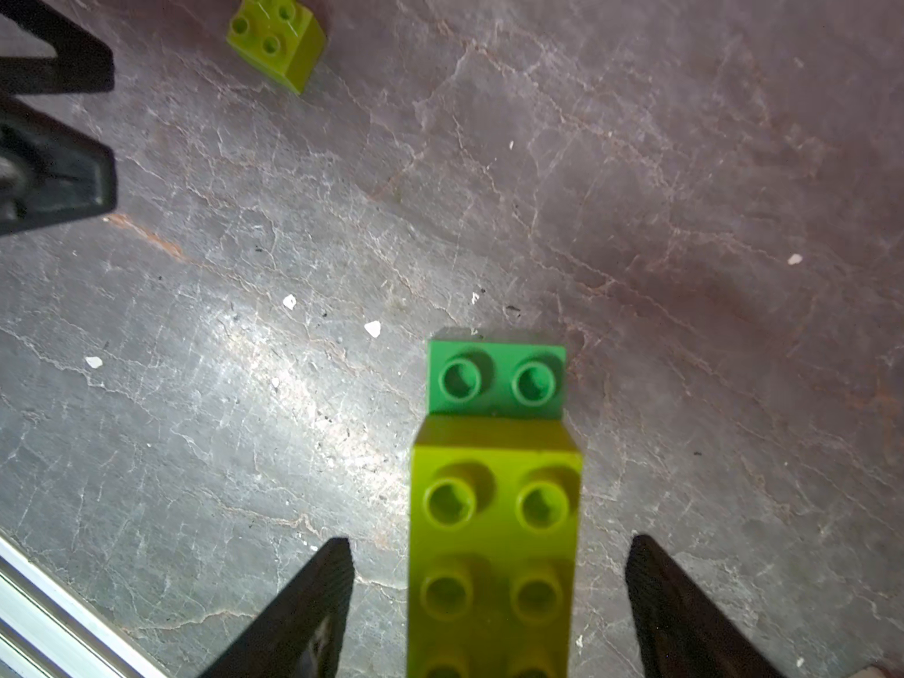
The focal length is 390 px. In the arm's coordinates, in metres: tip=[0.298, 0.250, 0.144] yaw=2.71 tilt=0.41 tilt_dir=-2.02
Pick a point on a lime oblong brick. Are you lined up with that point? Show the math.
Lime oblong brick: at (498, 603)
Going straight down, the gripper lands at: (488, 564)
Offset right in the picture ≈ 0.001 m
Offset up in the picture ≈ 0.007 m (measured parallel to the ground, though from here the point appears below the landing spot)
Picture right, in the arm's axes = (cos(yaw), sin(yaw)) = (cos(2.71), sin(2.71)) = (-0.908, 0.418)
Picture up, in the arm's axes = (-sin(yaw), cos(yaw)) = (-0.418, -0.908)
Move = offset right × picture right + offset up × picture up = 0.001 × (-0.908, 0.418) + 0.007 × (-0.418, -0.908) = (-0.004, -0.006) m
Target = tip + move = (0.298, 0.250) + (-0.004, -0.006) = (0.294, 0.244) m
Length of the move = √((-0.004)² + (-0.006)²) = 0.007 m
Lined up (within 0.02 m)? 0.007 < 0.02, so yes
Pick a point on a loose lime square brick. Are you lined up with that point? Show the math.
Loose lime square brick: at (276, 43)
Going straight down, the gripper lands at: (488, 564)
Offset right in the picture ≈ -0.103 m
Offset up in the picture ≈ 0.178 m
Picture right, in the arm's axes = (cos(yaw), sin(yaw)) = (cos(2.71), sin(2.71)) = (-0.908, 0.418)
Picture up, in the arm's axes = (-sin(yaw), cos(yaw)) = (-0.418, -0.908)
Move = offset right × picture right + offset up × picture up = -0.103 × (-0.908, 0.418) + 0.178 × (-0.418, -0.908) = (0.019, -0.205) m
Target = tip + move = (0.298, 0.250) + (0.019, -0.205) = (0.317, 0.045) m
Length of the move = √(0.019² + (-0.205)²) = 0.206 m
Lined up (within 0.02 m)? 0.206 ≥ 0.02, so no
